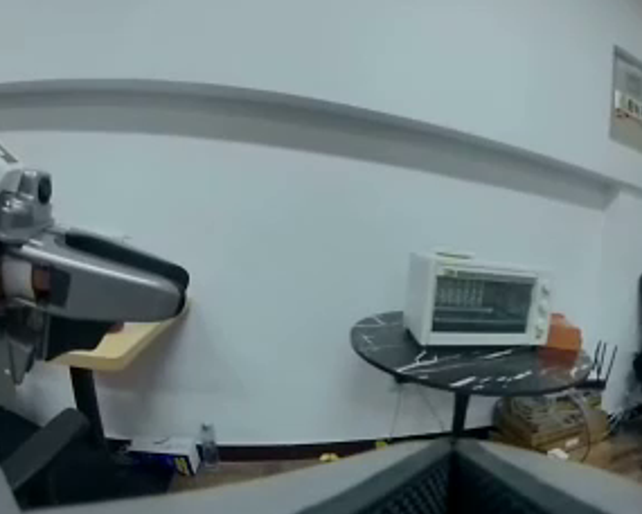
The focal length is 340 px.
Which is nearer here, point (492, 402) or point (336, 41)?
point (336, 41)

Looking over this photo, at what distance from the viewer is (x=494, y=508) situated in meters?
0.07

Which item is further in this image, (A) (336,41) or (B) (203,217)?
(B) (203,217)

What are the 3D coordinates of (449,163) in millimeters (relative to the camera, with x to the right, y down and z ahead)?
(524, -411, 1358)

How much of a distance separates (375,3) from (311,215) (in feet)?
2.80

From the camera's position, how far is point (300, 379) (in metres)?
1.43

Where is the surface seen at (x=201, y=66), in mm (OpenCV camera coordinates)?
(-449, -642, 1171)

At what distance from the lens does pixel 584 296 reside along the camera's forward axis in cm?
142.7

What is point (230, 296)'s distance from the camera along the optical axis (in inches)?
54.86

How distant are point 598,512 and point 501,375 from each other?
0.80 meters

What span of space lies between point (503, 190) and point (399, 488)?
5.116ft

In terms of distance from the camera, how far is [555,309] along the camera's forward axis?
1431mm

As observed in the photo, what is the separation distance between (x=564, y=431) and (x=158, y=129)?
2.11m

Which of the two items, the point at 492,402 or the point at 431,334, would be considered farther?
the point at 492,402

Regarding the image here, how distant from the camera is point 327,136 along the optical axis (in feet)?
4.41

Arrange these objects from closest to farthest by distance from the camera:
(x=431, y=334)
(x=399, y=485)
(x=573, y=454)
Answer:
1. (x=399, y=485)
2. (x=431, y=334)
3. (x=573, y=454)

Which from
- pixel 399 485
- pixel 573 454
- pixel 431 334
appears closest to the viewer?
pixel 399 485

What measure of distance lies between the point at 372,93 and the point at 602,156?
1.14 m

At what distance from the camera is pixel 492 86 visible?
46.43 inches

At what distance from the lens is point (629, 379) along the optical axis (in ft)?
4.52

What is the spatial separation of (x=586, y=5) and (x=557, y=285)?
151.6 centimetres

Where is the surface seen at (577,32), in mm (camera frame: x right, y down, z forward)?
(1122, -1149, 1151)

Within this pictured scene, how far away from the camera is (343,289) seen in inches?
54.93
